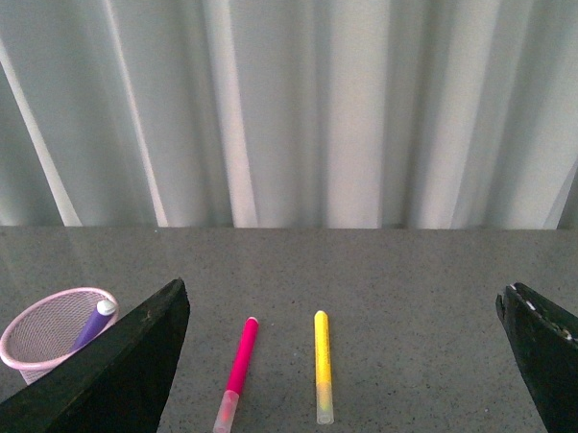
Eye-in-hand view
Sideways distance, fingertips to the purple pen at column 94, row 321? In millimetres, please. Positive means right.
-198

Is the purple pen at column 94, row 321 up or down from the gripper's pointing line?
down

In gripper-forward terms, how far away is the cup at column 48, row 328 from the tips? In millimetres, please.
179

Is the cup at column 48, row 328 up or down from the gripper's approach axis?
down

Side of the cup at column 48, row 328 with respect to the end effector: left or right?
left

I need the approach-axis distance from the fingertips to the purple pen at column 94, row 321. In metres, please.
0.165

